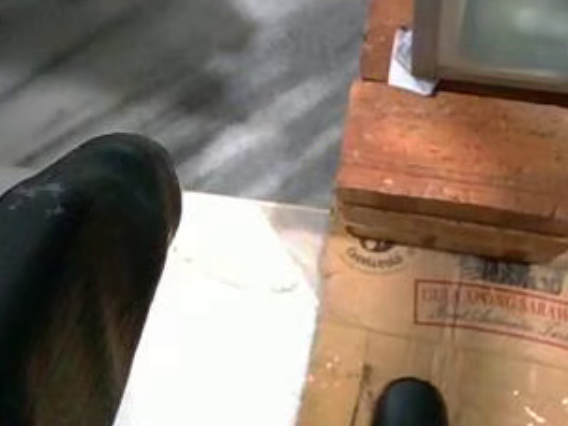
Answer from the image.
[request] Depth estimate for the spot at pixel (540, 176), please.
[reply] About 56.0 cm.
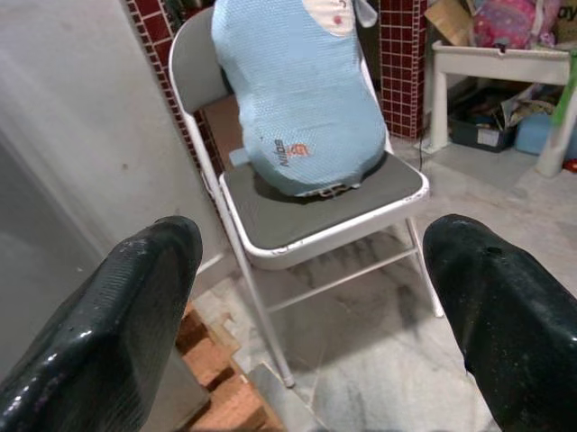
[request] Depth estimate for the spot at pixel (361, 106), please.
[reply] About 74.9 cm.
